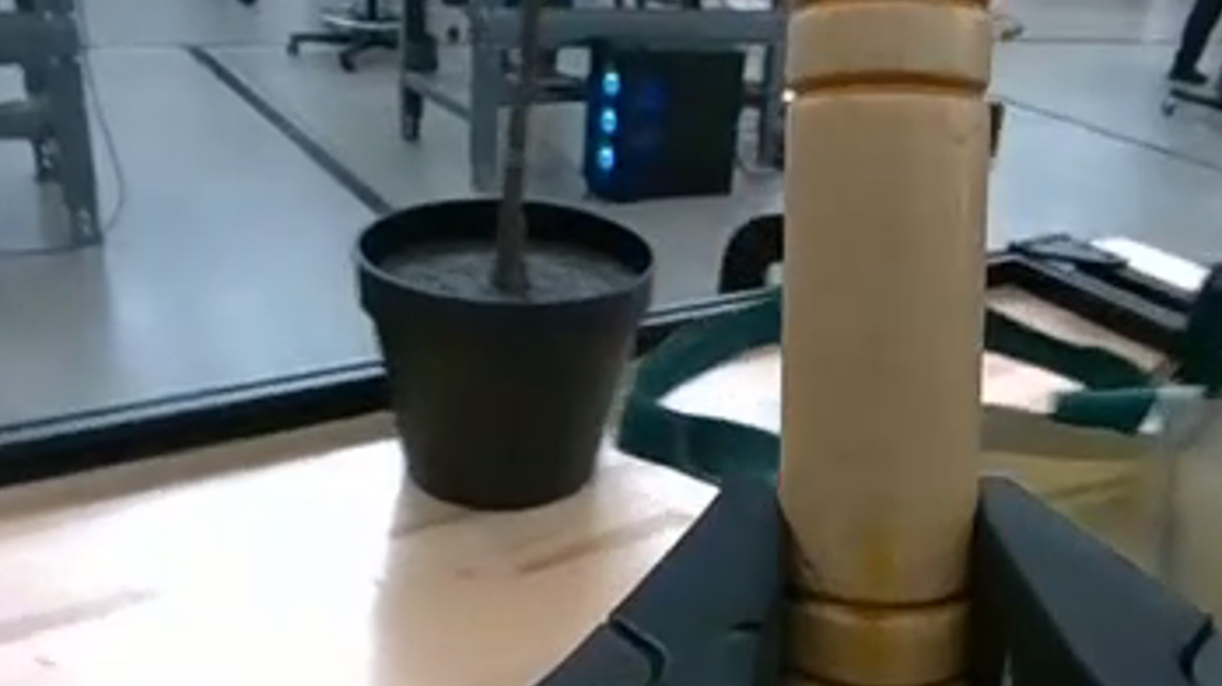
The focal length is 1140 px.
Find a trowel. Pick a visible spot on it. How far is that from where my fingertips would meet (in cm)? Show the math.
Where the fingertips would meet: pixel (862, 547), depth: about 11.0 cm
Trowel: pixel (887, 236), depth: about 9.2 cm
Forward = object depth - fingertip depth = 9.2 - 11.0 = -1.8 cm
Right of the fingertips: about 0.1 cm
Down from the fingertips: about -2.8 cm
Distance = sqrt(forward^2 + right^2 + down^2) = sqrt((-1.8)^2 + 0.1^2 + (-2.8)^2) = 3.3 cm
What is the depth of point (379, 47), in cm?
476.6
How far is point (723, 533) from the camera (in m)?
0.09
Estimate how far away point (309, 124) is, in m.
3.91
